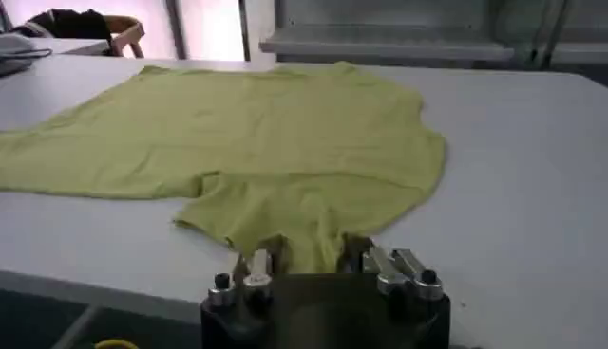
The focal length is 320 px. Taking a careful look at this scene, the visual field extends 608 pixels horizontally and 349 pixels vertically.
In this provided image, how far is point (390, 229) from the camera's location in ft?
0.812

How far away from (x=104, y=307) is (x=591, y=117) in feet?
1.975

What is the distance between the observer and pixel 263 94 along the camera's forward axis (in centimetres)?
50.0

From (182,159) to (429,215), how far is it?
24.8 centimetres

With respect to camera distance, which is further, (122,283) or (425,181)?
(425,181)

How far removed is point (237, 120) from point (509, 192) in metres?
0.320

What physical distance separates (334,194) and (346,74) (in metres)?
0.377

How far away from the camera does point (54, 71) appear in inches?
23.91

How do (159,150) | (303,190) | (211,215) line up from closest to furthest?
(211,215) < (303,190) < (159,150)

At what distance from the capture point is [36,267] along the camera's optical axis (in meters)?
0.214

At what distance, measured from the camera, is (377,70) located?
24.47 inches

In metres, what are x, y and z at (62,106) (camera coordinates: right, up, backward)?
(-0.361, 0.109, -0.457)

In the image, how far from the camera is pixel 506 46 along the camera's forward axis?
1100 millimetres

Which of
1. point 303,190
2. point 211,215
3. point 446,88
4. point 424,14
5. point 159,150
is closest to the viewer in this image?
point 211,215

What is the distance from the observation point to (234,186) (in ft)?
0.929

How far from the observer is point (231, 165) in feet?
1.053

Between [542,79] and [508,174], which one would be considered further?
[542,79]

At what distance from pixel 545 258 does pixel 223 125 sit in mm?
355

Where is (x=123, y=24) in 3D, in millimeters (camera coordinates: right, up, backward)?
(-925, 787, -1567)

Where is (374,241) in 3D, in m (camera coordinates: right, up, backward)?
(0.050, -0.046, -0.236)

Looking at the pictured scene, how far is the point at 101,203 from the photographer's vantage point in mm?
273

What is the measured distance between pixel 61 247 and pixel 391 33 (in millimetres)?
1323

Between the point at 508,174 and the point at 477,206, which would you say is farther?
the point at 508,174
